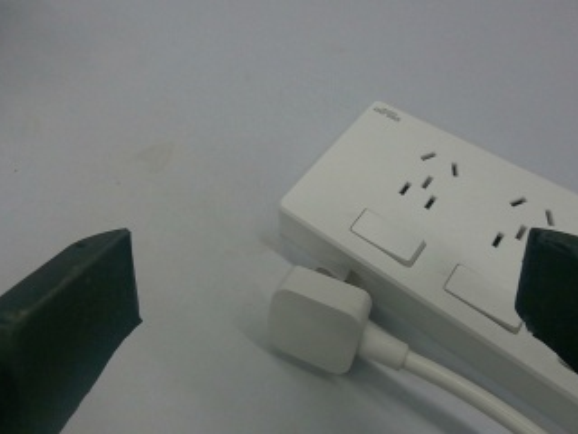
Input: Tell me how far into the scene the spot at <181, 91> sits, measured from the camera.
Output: 25.6cm
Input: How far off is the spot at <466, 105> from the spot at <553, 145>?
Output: 5.2cm
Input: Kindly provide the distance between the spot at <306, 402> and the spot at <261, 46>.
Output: 23.2cm
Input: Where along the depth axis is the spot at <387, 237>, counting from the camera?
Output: 16.4cm
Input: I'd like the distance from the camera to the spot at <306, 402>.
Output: 15.6cm
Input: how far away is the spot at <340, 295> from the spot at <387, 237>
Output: 3.6cm
